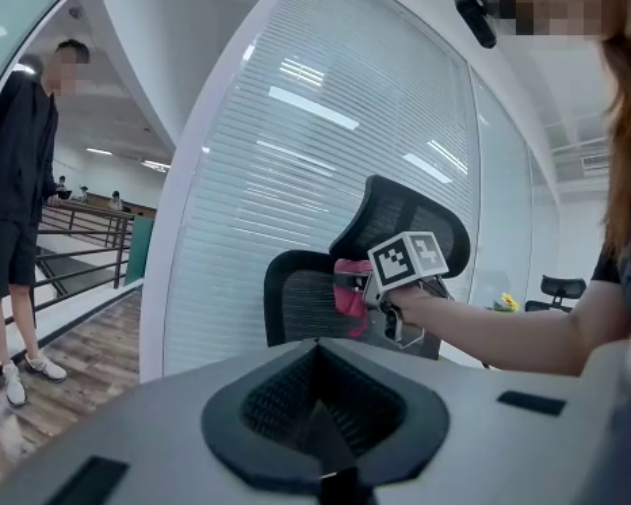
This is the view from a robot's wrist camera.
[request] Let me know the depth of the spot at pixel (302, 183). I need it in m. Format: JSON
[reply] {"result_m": 0.479}
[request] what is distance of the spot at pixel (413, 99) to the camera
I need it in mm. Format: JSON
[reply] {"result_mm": 634}
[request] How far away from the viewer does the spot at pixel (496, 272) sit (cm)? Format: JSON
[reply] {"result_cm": 91.3}
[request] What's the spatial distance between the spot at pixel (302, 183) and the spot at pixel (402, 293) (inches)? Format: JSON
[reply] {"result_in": 13.4}
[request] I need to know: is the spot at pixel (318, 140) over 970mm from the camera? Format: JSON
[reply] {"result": false}
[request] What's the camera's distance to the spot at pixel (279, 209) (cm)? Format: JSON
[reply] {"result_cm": 45.9}
